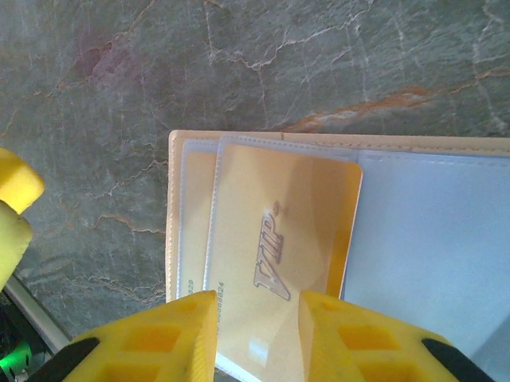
Hey, is the hand aimed at the gold card at x=282, y=218 to within about 0.03 m? Yes or no?
Yes
How far should the end effector advance along its axis to be level with the gold card at x=282, y=218?
0.026 m
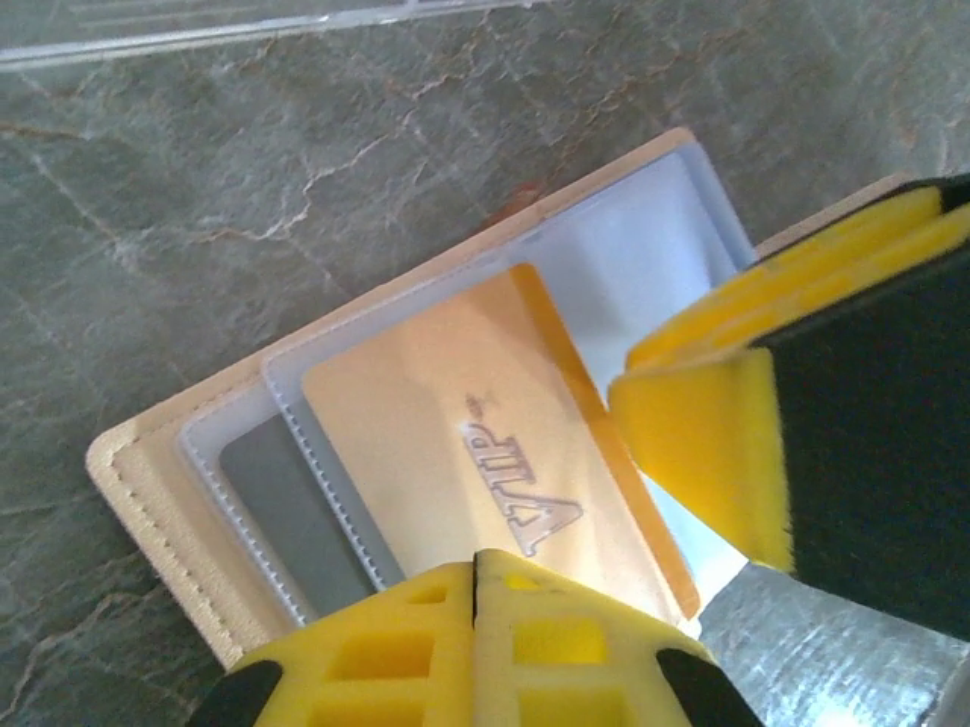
How far should the end effector advance along its axis to be level with the gold card?
0.032 m
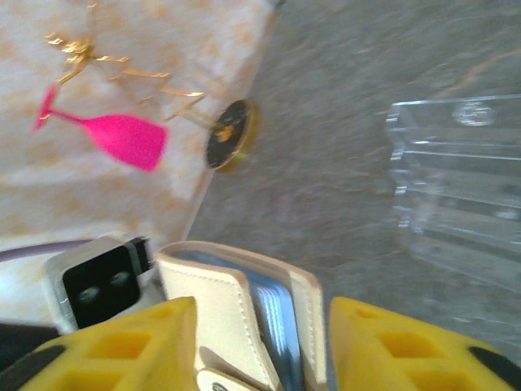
How far should the end effector advance along its axis to be level with the card holder at x=216, y=301?
0.015 m
